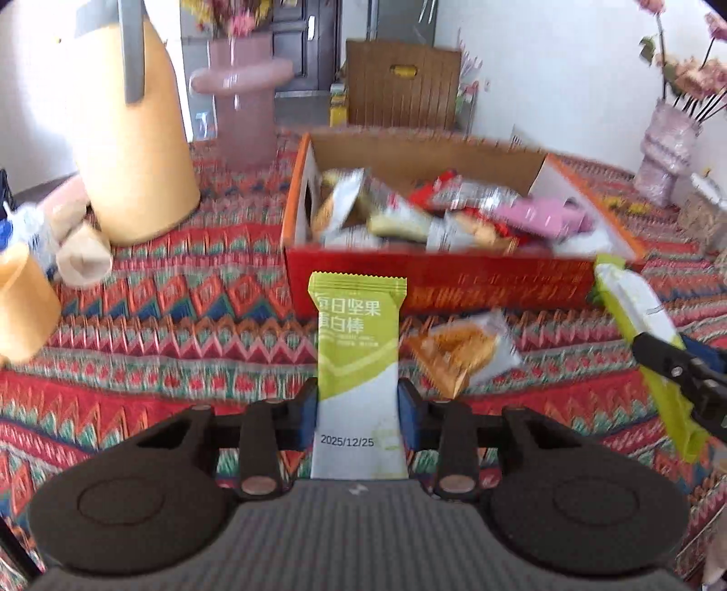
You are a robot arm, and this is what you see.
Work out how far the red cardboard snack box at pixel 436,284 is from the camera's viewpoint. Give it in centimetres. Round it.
24
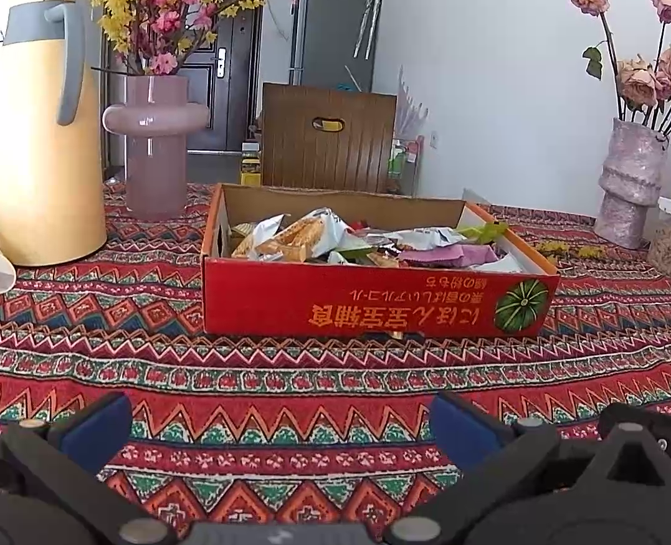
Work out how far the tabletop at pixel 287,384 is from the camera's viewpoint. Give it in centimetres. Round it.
33
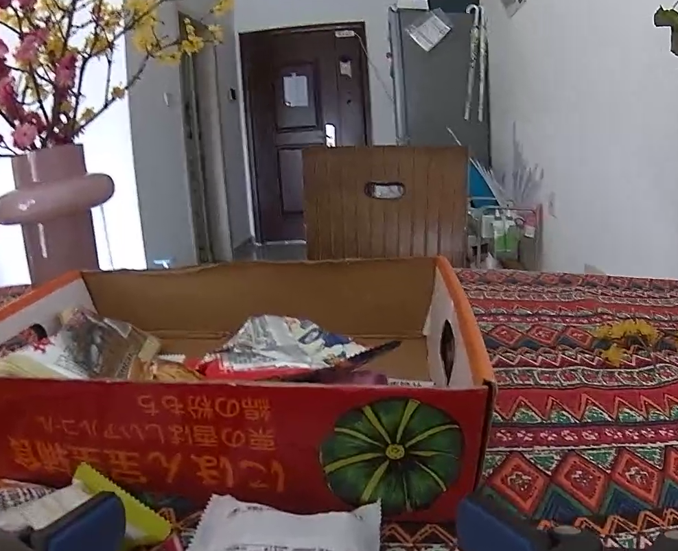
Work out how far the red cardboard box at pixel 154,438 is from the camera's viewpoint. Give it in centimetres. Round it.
20
